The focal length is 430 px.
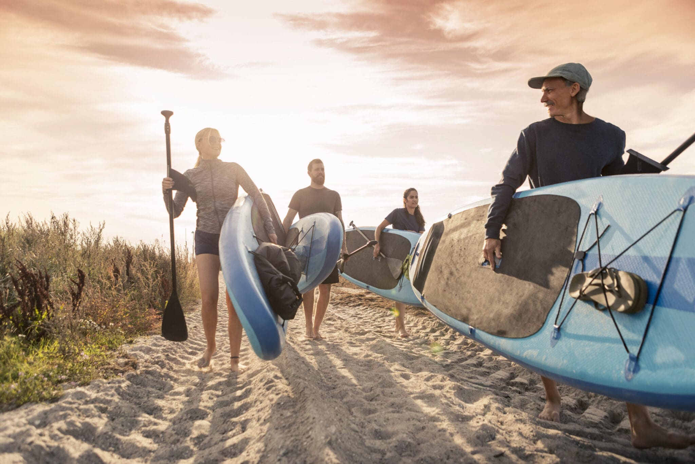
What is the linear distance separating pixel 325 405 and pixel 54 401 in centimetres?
175

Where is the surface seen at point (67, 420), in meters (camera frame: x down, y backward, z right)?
(1.12, -2.55, -1.67)

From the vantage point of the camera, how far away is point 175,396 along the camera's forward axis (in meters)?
3.41

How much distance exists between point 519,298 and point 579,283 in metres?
0.43

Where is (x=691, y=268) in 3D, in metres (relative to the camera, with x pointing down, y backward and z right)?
(0.17, -1.96, 1.58)

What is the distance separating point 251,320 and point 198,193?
1.76m

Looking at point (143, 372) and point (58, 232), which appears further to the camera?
point (58, 232)

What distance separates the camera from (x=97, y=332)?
4309mm

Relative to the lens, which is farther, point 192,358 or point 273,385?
point 192,358

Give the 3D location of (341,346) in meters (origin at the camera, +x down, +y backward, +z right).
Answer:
(1.33, -4.96, -0.07)

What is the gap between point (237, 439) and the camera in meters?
2.53

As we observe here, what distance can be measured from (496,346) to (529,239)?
717 millimetres

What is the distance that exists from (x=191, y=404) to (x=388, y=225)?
13.1 feet

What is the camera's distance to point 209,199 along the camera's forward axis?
3.96 meters

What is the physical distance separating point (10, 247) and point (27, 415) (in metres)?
4.80

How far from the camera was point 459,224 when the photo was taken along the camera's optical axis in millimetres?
3658

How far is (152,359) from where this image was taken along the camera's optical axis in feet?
13.6

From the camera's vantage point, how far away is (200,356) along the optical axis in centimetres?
472

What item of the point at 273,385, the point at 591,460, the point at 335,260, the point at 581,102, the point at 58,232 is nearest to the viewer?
the point at 591,460

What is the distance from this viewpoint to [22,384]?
277cm

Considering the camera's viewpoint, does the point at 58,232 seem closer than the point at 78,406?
No

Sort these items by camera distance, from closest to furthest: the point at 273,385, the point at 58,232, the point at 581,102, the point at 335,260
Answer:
the point at 581,102 < the point at 273,385 < the point at 335,260 < the point at 58,232

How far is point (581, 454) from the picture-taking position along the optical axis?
7.15 ft
